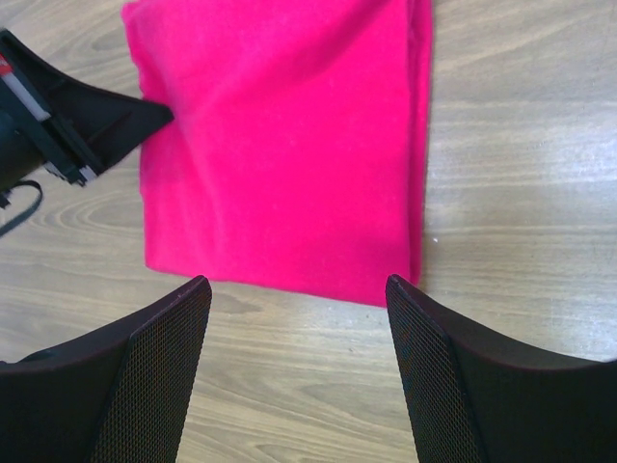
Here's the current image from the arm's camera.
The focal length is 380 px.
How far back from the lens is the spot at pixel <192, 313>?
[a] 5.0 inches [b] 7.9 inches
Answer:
[a]
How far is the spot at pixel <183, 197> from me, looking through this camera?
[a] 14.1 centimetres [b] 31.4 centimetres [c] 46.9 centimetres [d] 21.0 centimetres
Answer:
[b]
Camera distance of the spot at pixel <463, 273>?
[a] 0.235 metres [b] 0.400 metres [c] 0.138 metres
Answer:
[a]
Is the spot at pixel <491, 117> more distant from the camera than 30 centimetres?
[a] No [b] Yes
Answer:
[a]
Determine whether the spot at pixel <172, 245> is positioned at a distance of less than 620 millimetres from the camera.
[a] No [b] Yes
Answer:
[b]
